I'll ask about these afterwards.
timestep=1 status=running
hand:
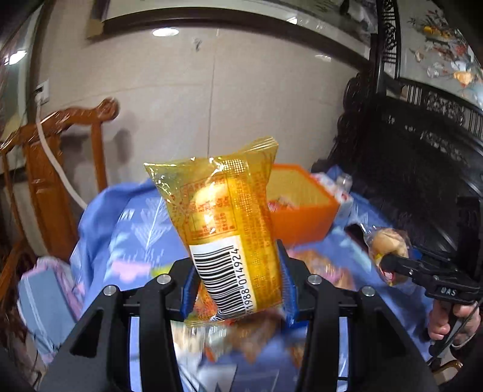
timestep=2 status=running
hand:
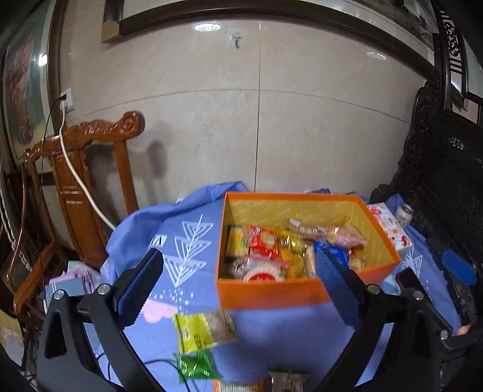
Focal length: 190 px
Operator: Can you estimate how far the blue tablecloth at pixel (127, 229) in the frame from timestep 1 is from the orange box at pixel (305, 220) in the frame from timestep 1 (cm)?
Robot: 41.6 centimeters
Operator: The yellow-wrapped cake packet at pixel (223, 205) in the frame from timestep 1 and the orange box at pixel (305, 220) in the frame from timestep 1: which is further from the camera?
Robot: The orange box
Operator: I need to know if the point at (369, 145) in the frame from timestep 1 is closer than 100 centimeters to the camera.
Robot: Yes
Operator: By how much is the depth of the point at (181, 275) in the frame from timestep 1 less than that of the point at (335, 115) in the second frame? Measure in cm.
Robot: 34.0 centimeters
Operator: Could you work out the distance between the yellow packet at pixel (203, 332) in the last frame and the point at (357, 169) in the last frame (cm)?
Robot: 59.0 centimeters
